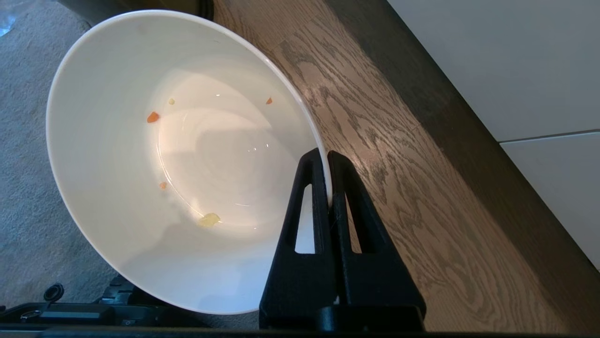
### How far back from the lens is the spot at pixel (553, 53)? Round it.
31 centimeters.

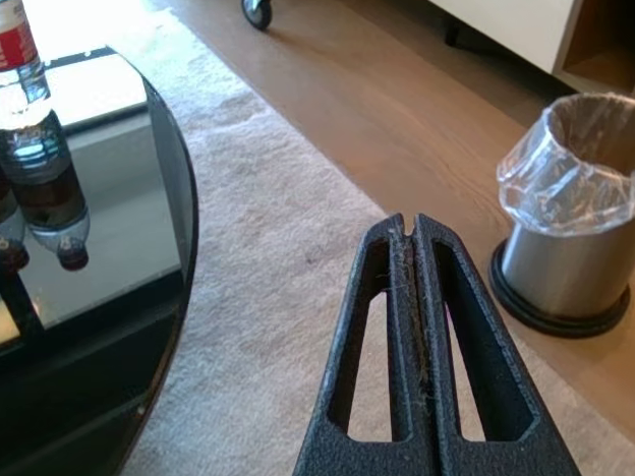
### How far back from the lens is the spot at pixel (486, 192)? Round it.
127 centimeters.

